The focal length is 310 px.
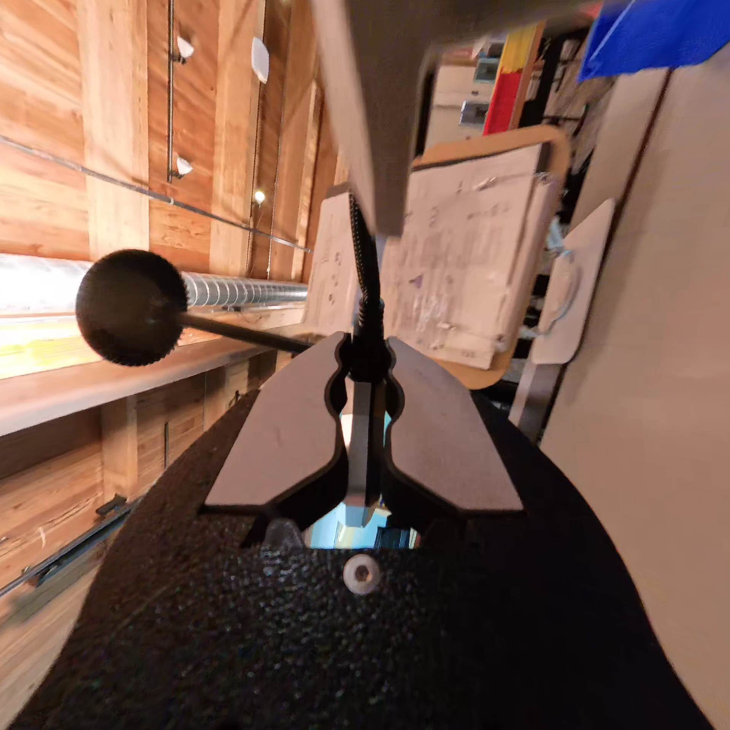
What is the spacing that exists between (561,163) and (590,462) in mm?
347

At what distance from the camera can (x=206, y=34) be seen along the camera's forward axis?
9.176ft

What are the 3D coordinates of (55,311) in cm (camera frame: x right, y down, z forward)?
(-153.4, -26.3, 151.7)

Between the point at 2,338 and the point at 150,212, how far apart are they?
166.7cm

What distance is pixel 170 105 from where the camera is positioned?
2.565 metres

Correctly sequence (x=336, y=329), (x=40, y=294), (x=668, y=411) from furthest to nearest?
(x=40, y=294) → (x=336, y=329) → (x=668, y=411)

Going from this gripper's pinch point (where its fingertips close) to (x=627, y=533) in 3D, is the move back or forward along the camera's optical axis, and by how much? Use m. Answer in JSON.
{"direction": "forward", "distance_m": 0.108}

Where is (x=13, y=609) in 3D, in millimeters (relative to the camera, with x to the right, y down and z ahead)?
(-2626, 1827, 2290)

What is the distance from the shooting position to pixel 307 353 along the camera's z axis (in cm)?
11.1

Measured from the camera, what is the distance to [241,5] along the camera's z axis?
2827mm

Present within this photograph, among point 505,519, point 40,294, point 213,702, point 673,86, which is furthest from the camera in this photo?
point 40,294

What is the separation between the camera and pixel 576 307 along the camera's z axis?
0.428 metres

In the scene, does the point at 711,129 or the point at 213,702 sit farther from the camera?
the point at 711,129

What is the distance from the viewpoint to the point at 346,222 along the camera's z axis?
602 mm

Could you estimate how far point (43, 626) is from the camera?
2.526 m

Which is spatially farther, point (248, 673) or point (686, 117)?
point (686, 117)

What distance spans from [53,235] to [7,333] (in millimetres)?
946

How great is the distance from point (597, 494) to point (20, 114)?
10.076ft

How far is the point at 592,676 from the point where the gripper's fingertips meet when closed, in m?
0.119

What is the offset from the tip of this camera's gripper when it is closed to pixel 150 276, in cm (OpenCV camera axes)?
(-73.8, -29.3, 91.1)

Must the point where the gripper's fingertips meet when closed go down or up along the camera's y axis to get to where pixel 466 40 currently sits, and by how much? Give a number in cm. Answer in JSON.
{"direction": "up", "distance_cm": 3.2}

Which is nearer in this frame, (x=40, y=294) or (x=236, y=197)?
(x=40, y=294)

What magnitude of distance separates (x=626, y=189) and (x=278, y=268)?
465.7 centimetres

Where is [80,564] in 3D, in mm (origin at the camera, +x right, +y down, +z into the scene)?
(-2521, 1763, 2713)

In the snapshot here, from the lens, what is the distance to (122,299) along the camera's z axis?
980 millimetres

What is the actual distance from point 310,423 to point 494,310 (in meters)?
0.379

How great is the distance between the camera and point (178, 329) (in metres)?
1.197
